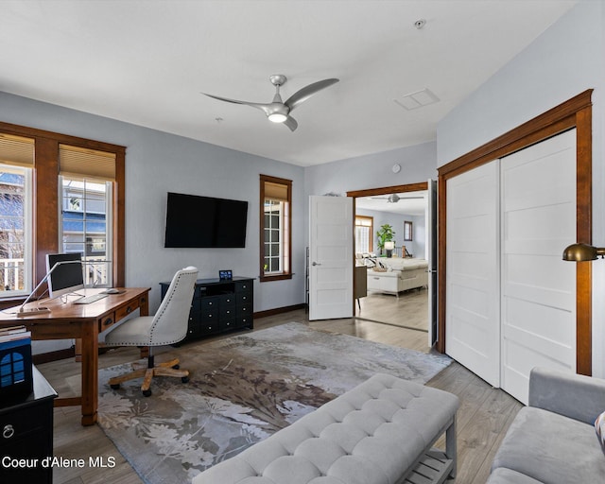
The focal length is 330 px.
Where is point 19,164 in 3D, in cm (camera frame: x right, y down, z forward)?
(-289, -79, 335)

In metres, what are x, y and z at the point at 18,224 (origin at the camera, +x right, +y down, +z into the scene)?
(-2.95, -0.18, 3.41)

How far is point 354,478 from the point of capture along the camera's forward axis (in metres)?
1.16

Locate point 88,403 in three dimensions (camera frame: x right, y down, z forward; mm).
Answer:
(-1506, 1133, 2309)

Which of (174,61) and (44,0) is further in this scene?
(174,61)

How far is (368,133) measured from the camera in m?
4.48

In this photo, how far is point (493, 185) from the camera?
292 centimetres

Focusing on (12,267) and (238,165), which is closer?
(12,267)

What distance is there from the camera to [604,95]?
1.84 meters

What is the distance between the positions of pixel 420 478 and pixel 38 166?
14.1 ft

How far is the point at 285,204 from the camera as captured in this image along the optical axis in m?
6.20

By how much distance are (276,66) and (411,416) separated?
2.70m

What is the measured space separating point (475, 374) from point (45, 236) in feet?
15.1

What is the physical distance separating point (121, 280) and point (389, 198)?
6767mm

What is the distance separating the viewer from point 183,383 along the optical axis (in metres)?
2.97

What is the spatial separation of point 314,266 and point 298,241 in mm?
966

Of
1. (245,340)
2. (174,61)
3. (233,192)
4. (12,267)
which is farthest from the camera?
(233,192)

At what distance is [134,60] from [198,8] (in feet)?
3.07

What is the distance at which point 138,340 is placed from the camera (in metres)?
2.80

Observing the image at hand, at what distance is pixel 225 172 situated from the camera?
5152mm

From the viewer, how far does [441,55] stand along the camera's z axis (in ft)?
8.57

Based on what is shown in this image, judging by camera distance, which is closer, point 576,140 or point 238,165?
point 576,140

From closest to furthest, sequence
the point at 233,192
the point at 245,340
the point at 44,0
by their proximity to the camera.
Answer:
the point at 44,0
the point at 245,340
the point at 233,192
